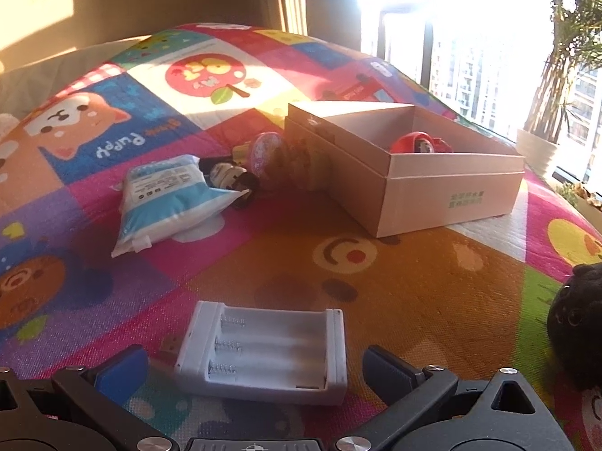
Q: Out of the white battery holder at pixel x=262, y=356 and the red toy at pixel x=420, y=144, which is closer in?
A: That would be the white battery holder.
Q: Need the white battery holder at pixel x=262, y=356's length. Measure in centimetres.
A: around 7.5 cm
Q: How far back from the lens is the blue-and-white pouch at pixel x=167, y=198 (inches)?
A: It's roughly 8.9 in from the lens.
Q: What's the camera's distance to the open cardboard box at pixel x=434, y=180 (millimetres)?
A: Looks like 226 mm.
